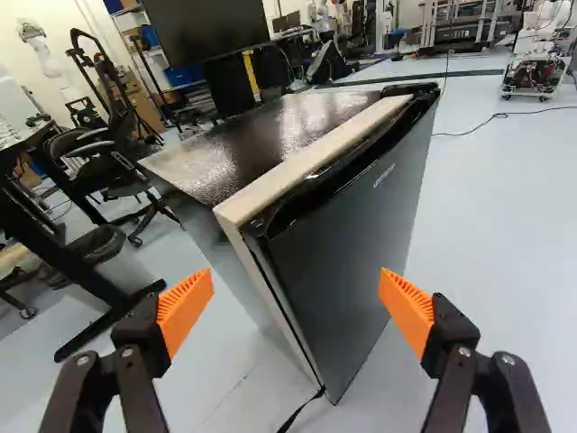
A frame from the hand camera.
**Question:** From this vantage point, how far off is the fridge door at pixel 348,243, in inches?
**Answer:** Around 12.9 in.

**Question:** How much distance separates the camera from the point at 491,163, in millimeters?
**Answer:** Looks like 1483 mm.

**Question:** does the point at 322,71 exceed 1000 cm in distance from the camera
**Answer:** no

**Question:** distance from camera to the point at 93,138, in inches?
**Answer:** 45.7 in.

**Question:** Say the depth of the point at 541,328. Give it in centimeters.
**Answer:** I'd estimate 73.3 cm.

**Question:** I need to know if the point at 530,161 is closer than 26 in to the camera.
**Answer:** no

